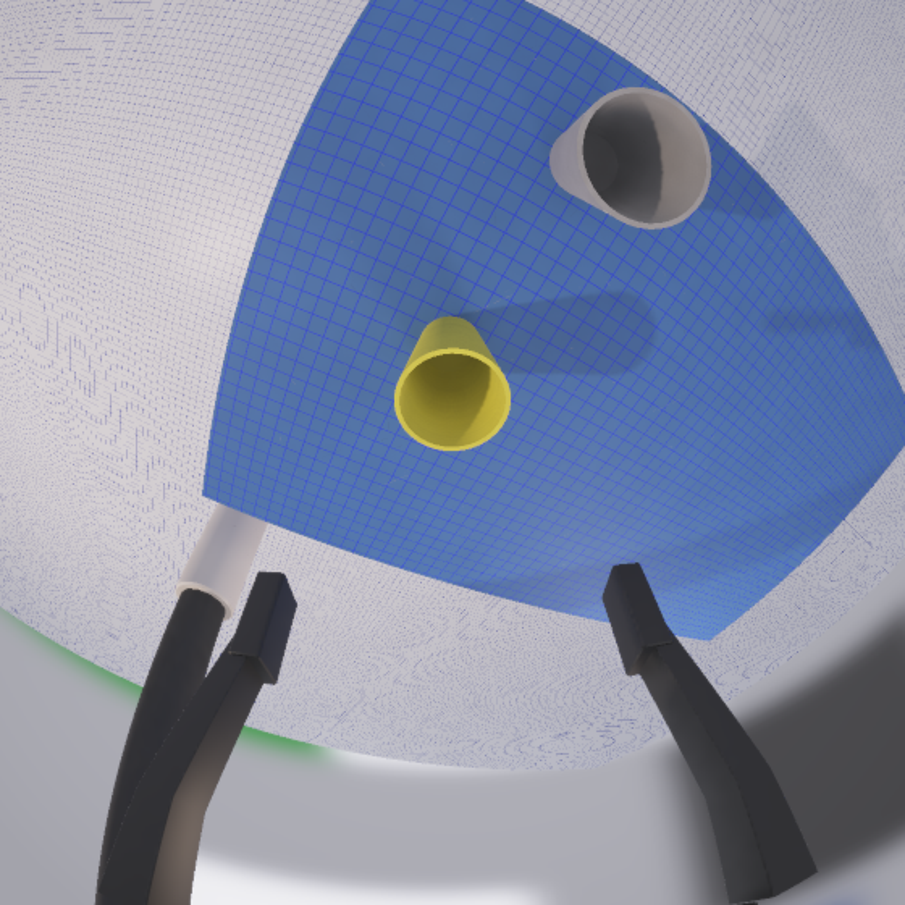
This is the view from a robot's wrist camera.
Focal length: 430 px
Query: would 10 centimetres of forward travel leave the gripper short of the cup located at (451, 388)
Result: yes
Query: Still short of the spot at pixel (517, 382) after the jaws advance 18 centimetres straight ahead?
Result: yes
Query: left or right for the cup located at (635, 159)
Result: right
Query: How much further along its pointing direction must the tool tip go to reach the level of the spot at pixel (666, 511)? Answer in centimetres. Roughly is fine.
Result: 24 centimetres
